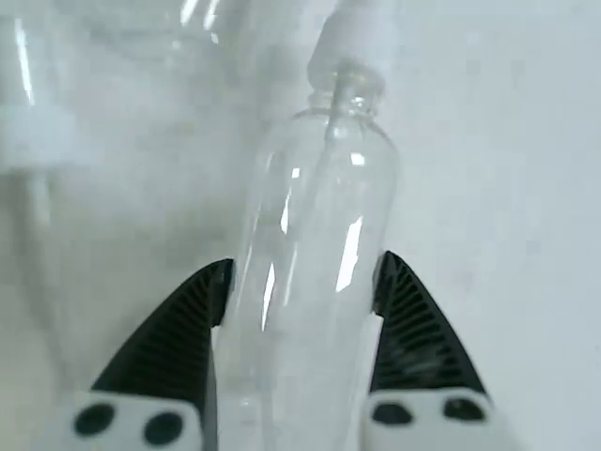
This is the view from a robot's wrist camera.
Compute the depth of the spot at column 577, row 264 in camera coordinates. (Unit: centimeters) Answer in JSON.
Answer: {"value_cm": 23.0}
How much distance separates the camera from the spot at column 166, row 364? (Unit: centimeters) Answer in JSON.
Answer: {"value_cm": 8.8}
If I'm looking through this camera, how far away is the spot at column 274, row 77? (Unit: centimeters) Answer in JSON.
Answer: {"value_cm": 16.2}
If you stretched a string from the spot at column 577, row 264 straight to the spot at column 152, row 85, how long would it be? (Unit: centimeters) Answer in JSON.
Answer: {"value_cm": 22.7}
Depth-wise, which is further back, the spot at column 38, row 258 or the spot at column 514, row 125? Answer in JSON.
Answer: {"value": "spot at column 514, row 125"}
Given 9 cm, is the spot at column 152, row 85 nearer the camera than that? Answer in JSON.
Answer: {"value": false}
